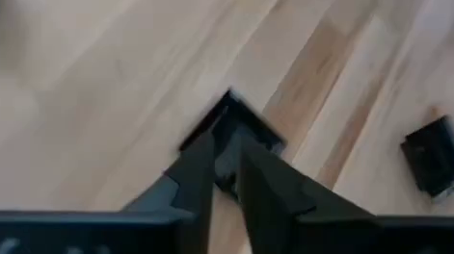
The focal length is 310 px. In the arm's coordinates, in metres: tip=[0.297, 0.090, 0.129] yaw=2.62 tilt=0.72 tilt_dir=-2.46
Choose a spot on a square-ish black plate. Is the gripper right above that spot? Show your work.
Square-ish black plate: pixel (232, 121)
Spot straight below the gripper: (164, 175)
Offset right in the image ≈ 0.047 m
Offset up in the image ≈ 0.040 m
Image right, in the arm's axes = (cos(yaw), sin(yaw)) = (cos(2.62), sin(2.62)) = (-0.867, 0.498)
Image up, in the arm's axes = (-sin(yaw), cos(yaw)) = (-0.498, -0.867)
Move = offset right * image right + offset up * image up = 0.047 * (-0.867, 0.498) + 0.040 * (-0.498, -0.867) = (-0.061, -0.011) m
Target = tip + move = (0.297, 0.090) + (-0.061, -0.011) = (0.236, 0.079) m
Length of the move = sqrt((-0.061)^2 + (-0.011)^2) = 0.062 m
Lined up (within 0.02 m)? 0.062 >= 0.02, so no
